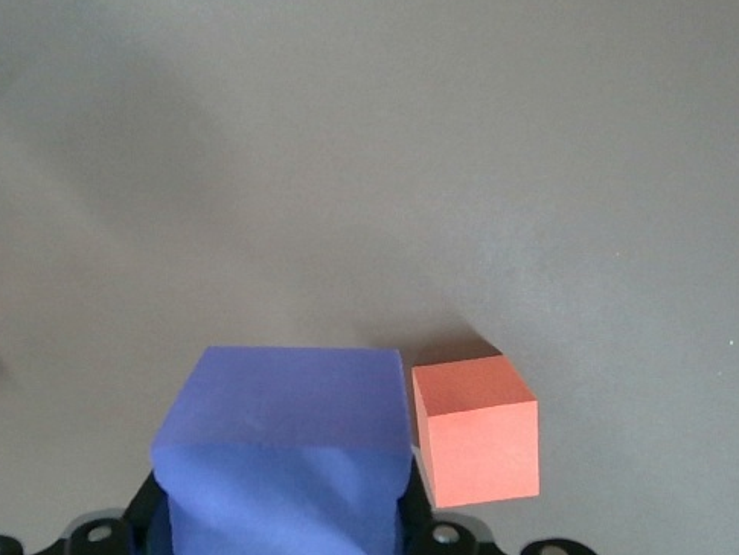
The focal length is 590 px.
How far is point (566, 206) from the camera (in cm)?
35.0
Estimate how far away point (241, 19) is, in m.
0.32
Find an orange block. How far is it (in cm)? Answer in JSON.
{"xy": [474, 403], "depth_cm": 32.8}
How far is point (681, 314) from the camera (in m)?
0.37
